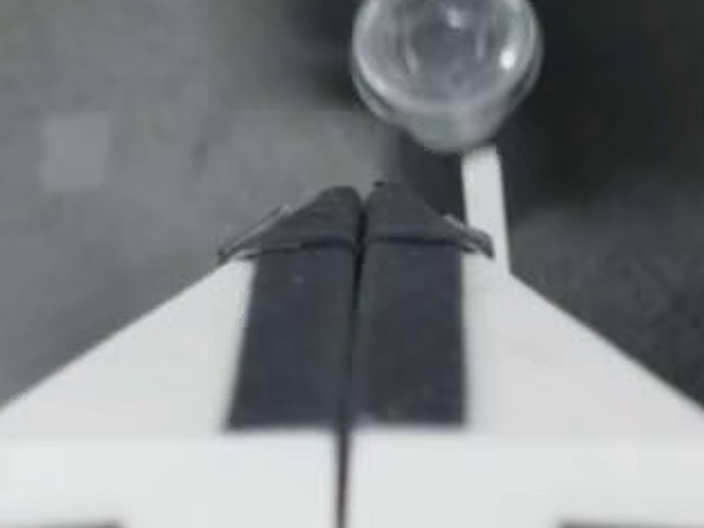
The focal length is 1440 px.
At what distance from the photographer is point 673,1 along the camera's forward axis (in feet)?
1.263

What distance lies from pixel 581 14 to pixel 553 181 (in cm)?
5.3

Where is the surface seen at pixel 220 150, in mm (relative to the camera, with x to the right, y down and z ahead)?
(-35, -30, 377)

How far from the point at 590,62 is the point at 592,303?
7.1cm

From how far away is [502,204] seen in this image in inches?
14.22

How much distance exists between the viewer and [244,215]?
367mm

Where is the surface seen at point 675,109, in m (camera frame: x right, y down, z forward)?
(0.083, -0.040, 0.369)

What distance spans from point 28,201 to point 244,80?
66 millimetres

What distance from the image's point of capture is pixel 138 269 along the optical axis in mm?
363

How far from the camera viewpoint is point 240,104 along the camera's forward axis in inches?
15.08

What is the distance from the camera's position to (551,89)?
14.78 inches

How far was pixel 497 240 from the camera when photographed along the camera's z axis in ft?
1.166

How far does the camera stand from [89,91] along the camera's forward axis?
39.0cm

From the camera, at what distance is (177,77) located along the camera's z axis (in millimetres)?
389

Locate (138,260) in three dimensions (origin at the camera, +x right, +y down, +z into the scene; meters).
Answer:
(-0.054, -0.001, 0.364)

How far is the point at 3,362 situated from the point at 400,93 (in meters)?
0.118
